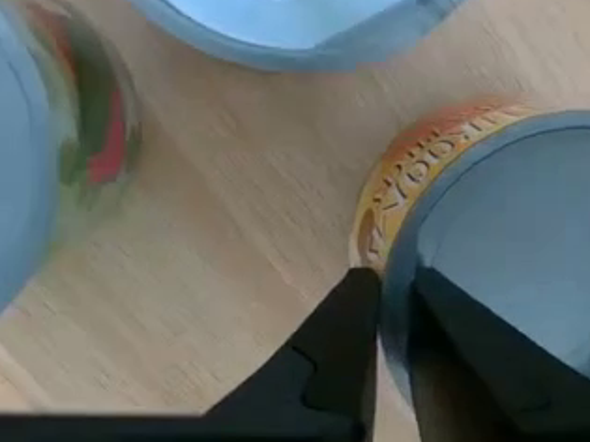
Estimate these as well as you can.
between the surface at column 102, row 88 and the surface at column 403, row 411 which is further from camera surface at column 403, row 411
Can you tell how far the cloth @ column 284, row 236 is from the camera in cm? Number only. Cloth not visible
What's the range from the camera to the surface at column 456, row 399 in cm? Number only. 7.8
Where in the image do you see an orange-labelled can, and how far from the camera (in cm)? column 551, row 253, 11.7 centimeters
